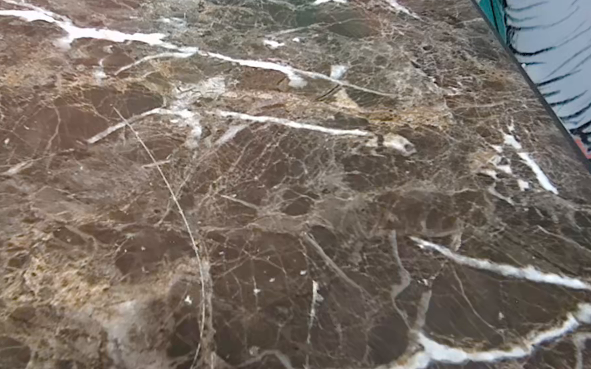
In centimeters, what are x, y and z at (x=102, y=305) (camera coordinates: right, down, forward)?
(-7.2, 4.3, 15.6)

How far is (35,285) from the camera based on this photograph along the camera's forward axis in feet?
0.500

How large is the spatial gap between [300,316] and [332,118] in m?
0.109

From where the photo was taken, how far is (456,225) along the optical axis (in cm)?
23.0

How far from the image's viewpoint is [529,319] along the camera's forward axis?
21.1 centimetres

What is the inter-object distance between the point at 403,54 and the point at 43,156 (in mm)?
223

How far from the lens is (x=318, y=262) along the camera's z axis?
19.6cm

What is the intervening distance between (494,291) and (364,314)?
0.202 feet

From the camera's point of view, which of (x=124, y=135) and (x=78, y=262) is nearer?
(x=78, y=262)

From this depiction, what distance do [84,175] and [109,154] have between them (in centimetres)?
1.6

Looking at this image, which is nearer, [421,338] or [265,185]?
[421,338]

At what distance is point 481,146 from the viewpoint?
26.9 centimetres

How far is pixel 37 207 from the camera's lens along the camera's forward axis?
6.70 inches

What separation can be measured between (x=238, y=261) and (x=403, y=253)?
0.242ft

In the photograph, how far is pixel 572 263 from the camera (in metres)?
0.237

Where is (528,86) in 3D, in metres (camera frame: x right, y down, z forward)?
(0.137, -0.057, 0.315)

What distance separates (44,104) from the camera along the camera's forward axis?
20.1cm

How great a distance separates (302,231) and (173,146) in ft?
0.234

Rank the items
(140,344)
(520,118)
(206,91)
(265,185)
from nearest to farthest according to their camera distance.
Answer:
(140,344)
(265,185)
(206,91)
(520,118)

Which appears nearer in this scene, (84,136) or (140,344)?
(140,344)

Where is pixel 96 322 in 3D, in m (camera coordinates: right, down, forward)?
(-0.073, 0.047, 0.153)

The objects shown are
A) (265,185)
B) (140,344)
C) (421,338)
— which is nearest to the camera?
(140,344)

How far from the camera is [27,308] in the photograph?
14.7cm
